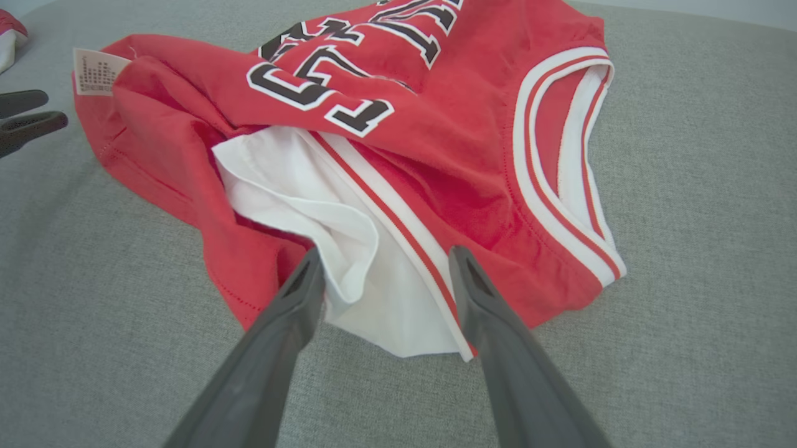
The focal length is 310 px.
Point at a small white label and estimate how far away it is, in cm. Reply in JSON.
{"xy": [94, 72], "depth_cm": 16.6}
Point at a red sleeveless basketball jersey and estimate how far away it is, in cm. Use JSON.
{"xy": [435, 144], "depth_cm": 13.9}
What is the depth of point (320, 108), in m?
0.13
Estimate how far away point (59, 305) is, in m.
0.17
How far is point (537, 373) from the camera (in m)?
0.06
